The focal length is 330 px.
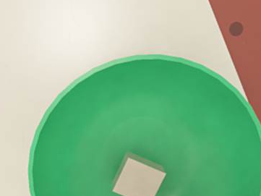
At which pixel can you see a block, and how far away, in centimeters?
[138,178], 24.9 centimeters

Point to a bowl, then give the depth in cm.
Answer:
[162,131], 26.4 cm

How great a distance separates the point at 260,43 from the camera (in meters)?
0.266

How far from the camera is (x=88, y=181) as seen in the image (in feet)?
0.859

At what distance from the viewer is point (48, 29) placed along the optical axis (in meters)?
0.252

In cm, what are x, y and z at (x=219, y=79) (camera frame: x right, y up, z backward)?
(5.6, 1.1, -21.7)

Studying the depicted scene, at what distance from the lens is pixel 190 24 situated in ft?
0.850

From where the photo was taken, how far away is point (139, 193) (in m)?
0.251

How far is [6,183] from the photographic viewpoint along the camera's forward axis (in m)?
0.265

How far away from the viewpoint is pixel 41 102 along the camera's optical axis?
259mm

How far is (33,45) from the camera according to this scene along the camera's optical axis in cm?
25.3
